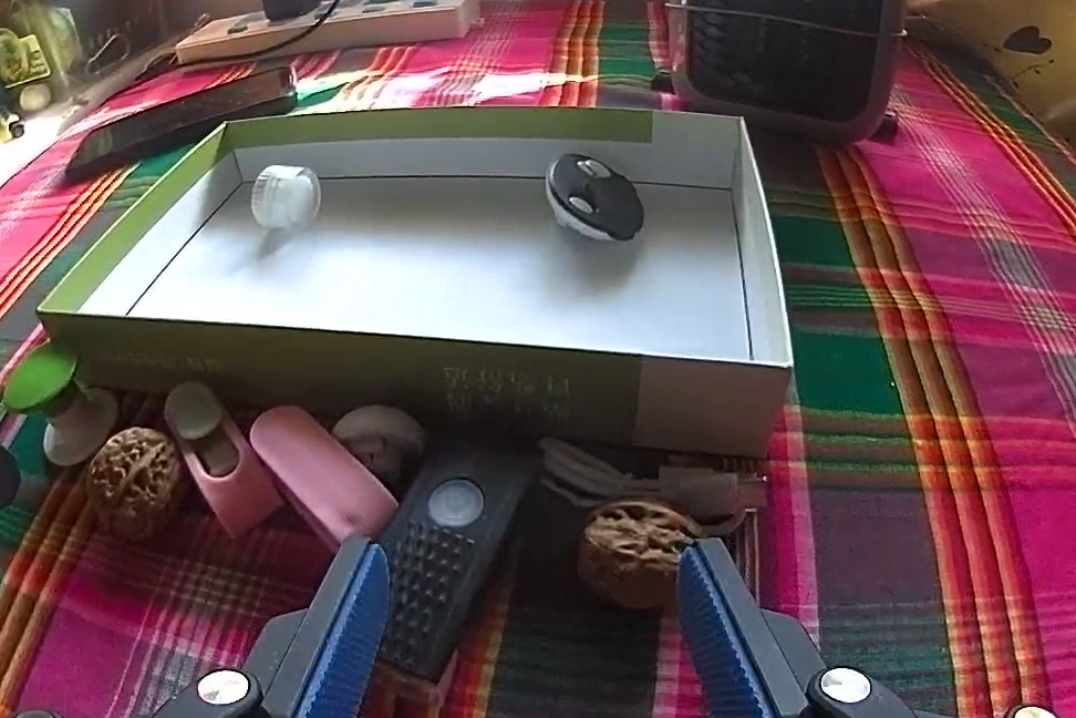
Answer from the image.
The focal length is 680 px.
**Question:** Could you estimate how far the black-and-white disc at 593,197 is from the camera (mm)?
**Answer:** 248 mm

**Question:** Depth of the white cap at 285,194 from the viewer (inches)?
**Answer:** 10.3 in

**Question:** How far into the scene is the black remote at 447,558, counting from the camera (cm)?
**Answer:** 14.4 cm

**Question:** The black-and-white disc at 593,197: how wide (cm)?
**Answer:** 4.1 cm

